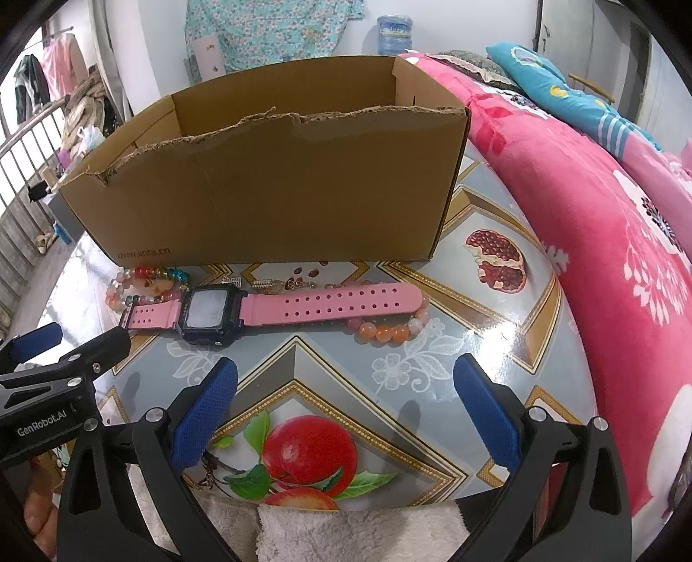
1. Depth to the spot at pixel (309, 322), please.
Somewhere near 17 cm.
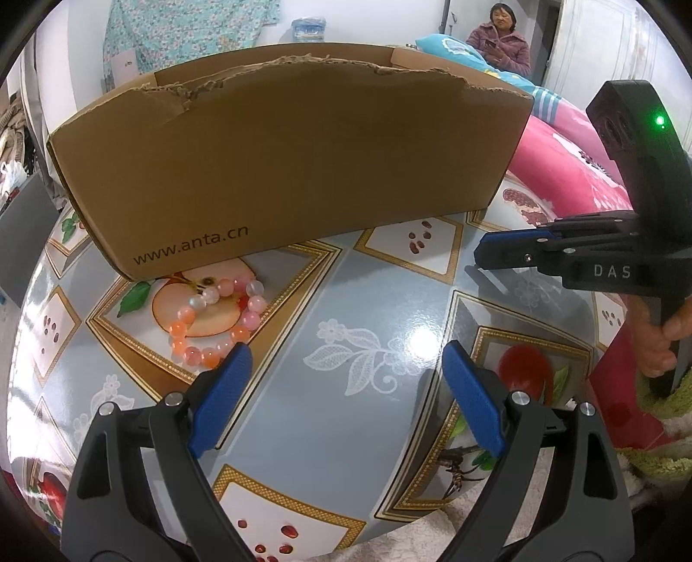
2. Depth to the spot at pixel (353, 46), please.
Somewhere near 23 cm.
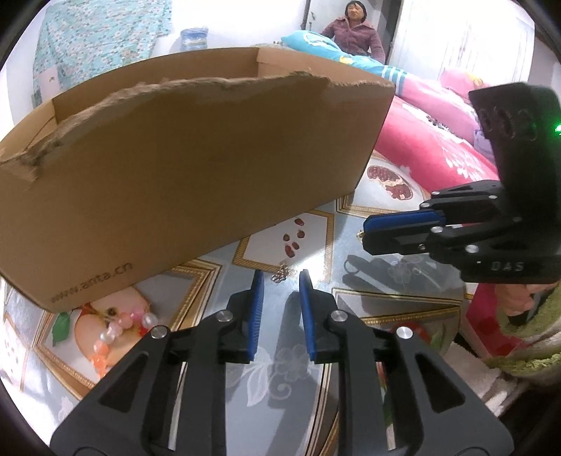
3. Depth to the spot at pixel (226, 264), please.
Somewhere near 14 cm.
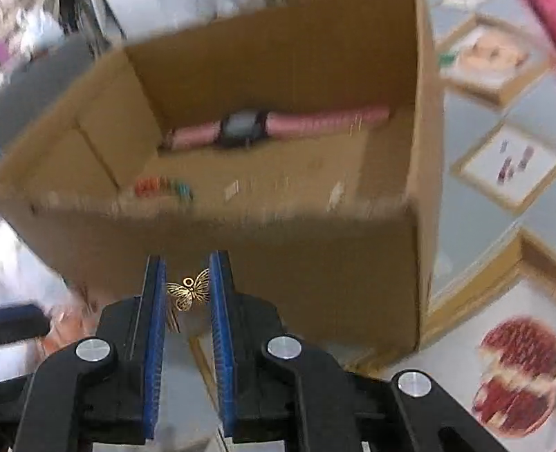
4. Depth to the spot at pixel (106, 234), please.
Somewhere near 22 cm.
